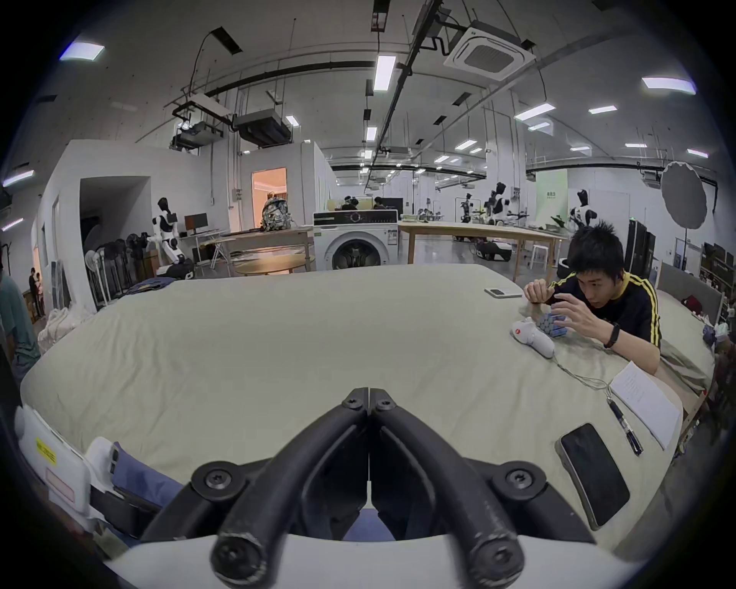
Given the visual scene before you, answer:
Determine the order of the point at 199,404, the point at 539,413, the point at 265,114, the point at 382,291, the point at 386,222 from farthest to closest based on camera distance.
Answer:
the point at 265,114, the point at 386,222, the point at 382,291, the point at 199,404, the point at 539,413

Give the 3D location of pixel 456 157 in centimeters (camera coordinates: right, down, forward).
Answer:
(325.9, -503.3, 654.9)

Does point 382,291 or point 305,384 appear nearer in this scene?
point 305,384

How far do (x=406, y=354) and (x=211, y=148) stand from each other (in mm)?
7096

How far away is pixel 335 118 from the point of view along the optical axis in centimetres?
597.9

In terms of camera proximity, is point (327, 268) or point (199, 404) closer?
point (199, 404)

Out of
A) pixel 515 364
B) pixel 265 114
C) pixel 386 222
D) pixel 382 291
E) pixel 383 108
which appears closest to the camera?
pixel 515 364

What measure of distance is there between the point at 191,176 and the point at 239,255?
2668 millimetres

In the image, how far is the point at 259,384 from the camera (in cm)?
32.9

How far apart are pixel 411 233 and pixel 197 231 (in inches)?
222.86

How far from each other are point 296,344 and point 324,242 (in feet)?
3.624

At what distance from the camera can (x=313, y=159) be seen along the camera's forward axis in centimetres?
529.7

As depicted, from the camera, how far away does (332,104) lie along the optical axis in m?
5.558

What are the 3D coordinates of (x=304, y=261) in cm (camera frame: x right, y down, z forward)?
(-53.5, -27.8, 177.8)

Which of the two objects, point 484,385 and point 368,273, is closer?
point 484,385

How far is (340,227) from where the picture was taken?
1403 mm

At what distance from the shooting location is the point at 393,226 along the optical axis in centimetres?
142.5

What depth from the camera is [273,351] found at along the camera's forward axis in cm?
41.9

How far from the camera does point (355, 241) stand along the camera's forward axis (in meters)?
1.467

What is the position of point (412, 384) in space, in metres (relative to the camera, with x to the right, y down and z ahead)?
(0.073, 0.146, 0.333)

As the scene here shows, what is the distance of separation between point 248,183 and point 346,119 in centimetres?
403.0

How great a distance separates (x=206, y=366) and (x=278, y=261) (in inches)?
63.97

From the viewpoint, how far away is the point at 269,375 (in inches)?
13.75
